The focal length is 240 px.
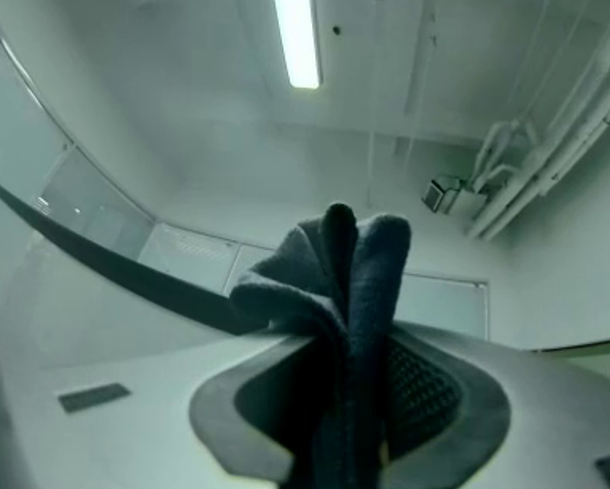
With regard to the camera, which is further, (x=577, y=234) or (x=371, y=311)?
(x=577, y=234)

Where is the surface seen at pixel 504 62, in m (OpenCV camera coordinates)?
(1.439, -1.321, 1.074)

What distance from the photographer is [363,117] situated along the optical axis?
2.125m

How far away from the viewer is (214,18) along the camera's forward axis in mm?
1543

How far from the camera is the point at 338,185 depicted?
7.855 ft

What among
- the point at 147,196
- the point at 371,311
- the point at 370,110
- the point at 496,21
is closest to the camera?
the point at 371,311

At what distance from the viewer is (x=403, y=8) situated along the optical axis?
3.528 ft

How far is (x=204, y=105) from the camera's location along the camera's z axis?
8.580 ft

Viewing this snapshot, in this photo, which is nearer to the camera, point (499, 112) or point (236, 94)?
point (499, 112)

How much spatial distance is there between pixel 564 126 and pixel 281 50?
2.195 meters

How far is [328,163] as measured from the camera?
250.9 cm

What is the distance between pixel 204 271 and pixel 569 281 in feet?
9.843

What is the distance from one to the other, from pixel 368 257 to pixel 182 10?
9.075ft

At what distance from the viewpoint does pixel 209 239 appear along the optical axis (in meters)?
2.519

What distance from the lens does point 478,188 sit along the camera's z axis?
1.647 metres

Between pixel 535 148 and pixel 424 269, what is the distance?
1342 mm

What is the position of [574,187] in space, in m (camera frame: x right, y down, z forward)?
(1.789, -0.311, 0.973)
